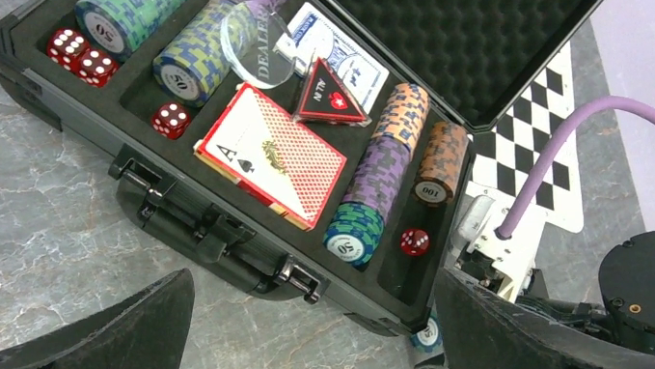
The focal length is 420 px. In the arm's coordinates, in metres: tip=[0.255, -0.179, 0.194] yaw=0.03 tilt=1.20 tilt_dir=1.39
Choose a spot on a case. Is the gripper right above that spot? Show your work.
Case: at (467, 45)
Spot straight below the gripper: (199, 313)
Gap right in the picture ≈ 0.221 m
Gap up in the picture ≈ 0.252 m
Picture right, in the arm's axes = (cos(yaw), sin(yaw)) = (cos(0.03), sin(0.03)) = (1.000, 0.030)
Picture up, in the arm's axes = (-sin(yaw), cos(yaw)) = (-0.030, 1.000)
Move = gap right × picture right + gap up × picture up = 0.221 × (1.000, 0.030) + 0.252 × (-0.030, 1.000) = (0.213, 0.259) m
Goal = tip + move = (0.255, -0.179) + (0.213, 0.259) = (0.468, 0.080) m
Length of the move = √(0.213² + 0.259²) = 0.335 m
Lined up (within 0.02 m)? 0.335 ≥ 0.02, so no
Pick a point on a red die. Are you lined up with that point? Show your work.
Red die: at (172, 118)
Spot straight below the gripper: (199, 313)
Gap right in the picture ≈ -0.039 m
Gap up in the picture ≈ 0.116 m
Picture right, in the arm's axes = (cos(yaw), sin(yaw)) = (cos(0.03), sin(0.03)) = (1.000, 0.030)
Picture up, in the arm's axes = (-sin(yaw), cos(yaw)) = (-0.030, 1.000)
Move = gap right × picture right + gap up × picture up = -0.039 × (1.000, 0.030) + 0.116 × (-0.030, 1.000) = (-0.042, 0.115) m
Goal = tip + move = (0.255, -0.179) + (-0.042, 0.115) = (0.213, -0.064) m
Length of the move = √((-0.042)² + 0.115²) = 0.122 m
Lined up (within 0.02 m)? 0.122 ≥ 0.02, so no
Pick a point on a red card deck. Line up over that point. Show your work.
Red card deck: at (262, 149)
Spot straight below the gripper: (199, 313)
Gap right in the picture ≈ 0.018 m
Gap up in the picture ≈ 0.102 m
Picture right, in the arm's axes = (cos(yaw), sin(yaw)) = (cos(0.03), sin(0.03)) = (1.000, 0.030)
Picture up, in the arm's axes = (-sin(yaw), cos(yaw)) = (-0.030, 1.000)
Move = gap right × picture right + gap up × picture up = 0.018 × (1.000, 0.030) + 0.102 × (-0.030, 1.000) = (0.015, 0.103) m
Goal = tip + move = (0.255, -0.179) + (0.015, 0.103) = (0.270, -0.076) m
Length of the move = √(0.015² + 0.103²) = 0.104 m
Lined up already (within 0.02 m)? 0.104 ≥ 0.02, so no
